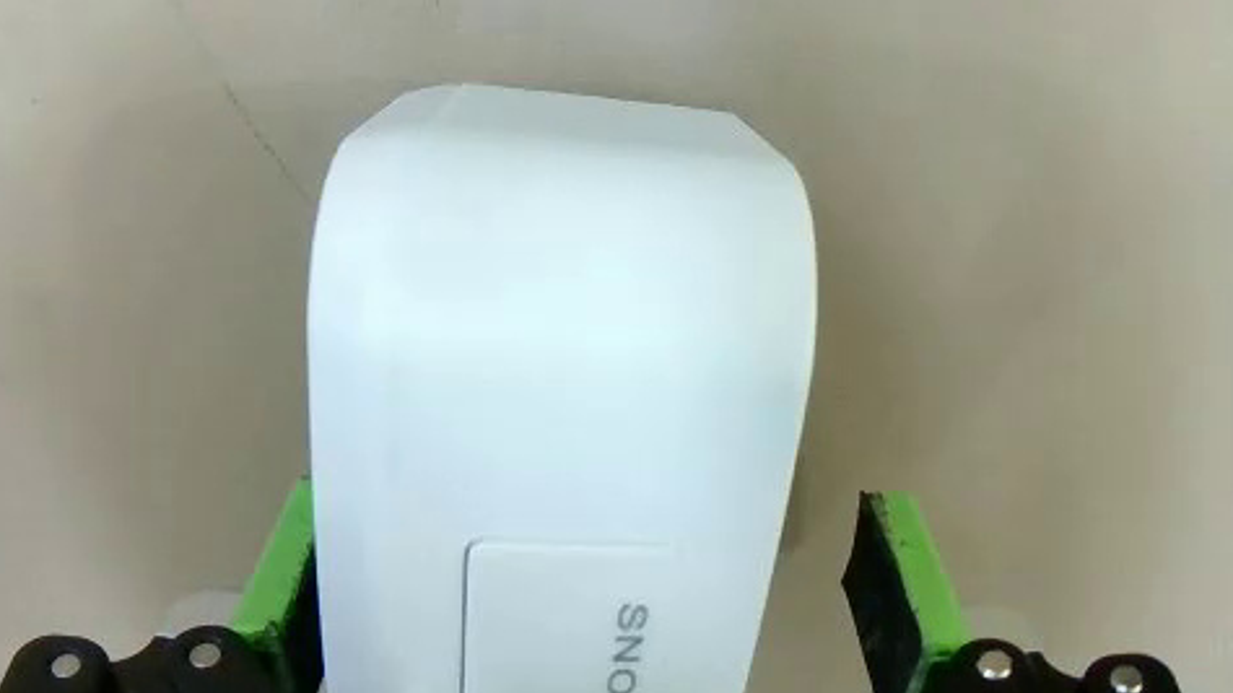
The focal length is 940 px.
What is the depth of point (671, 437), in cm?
8.5
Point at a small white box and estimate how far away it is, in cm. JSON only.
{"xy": [559, 359], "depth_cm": 8.2}
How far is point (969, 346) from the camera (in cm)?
15.3
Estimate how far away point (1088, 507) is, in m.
0.16
